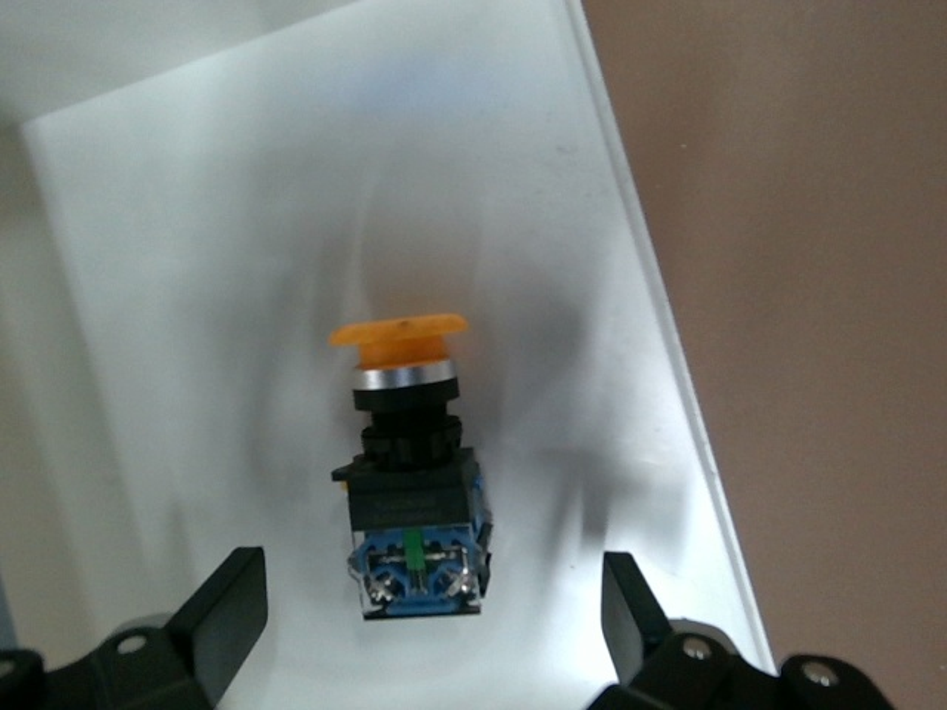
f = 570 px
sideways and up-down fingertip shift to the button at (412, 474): left by 0.7 cm, then up by 3.0 cm
